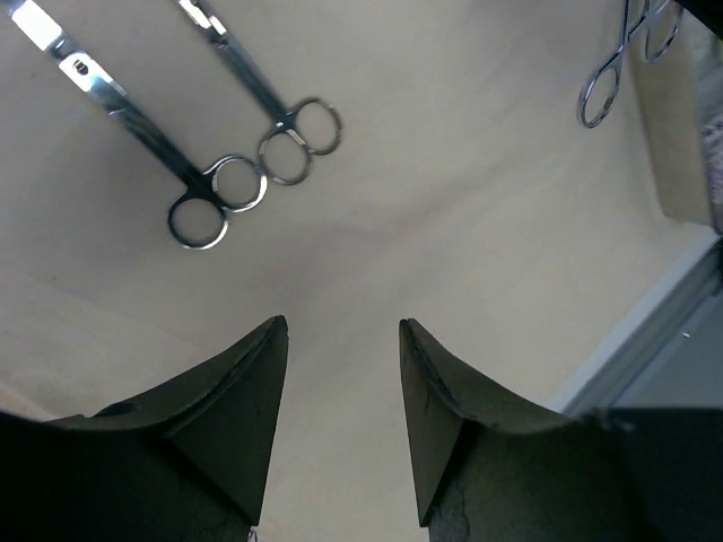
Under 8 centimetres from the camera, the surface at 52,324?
No
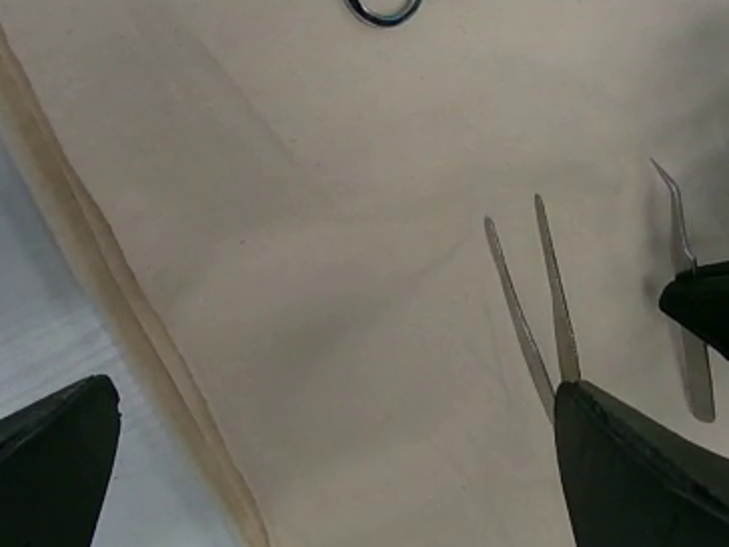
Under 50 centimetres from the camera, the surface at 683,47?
Yes
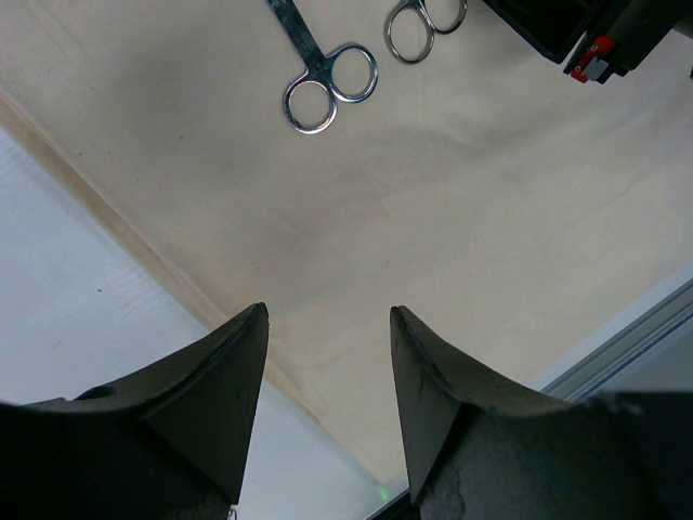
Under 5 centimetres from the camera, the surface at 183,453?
No
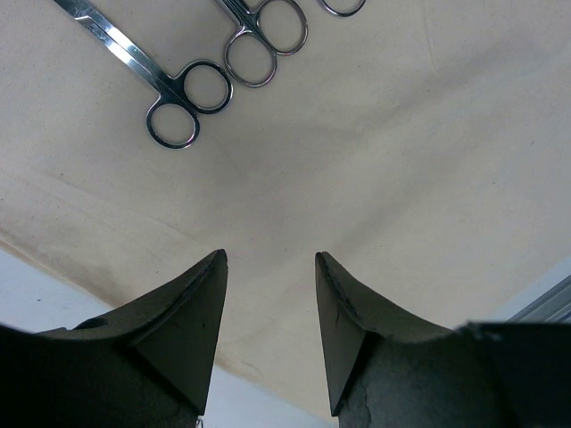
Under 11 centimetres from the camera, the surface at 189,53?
No
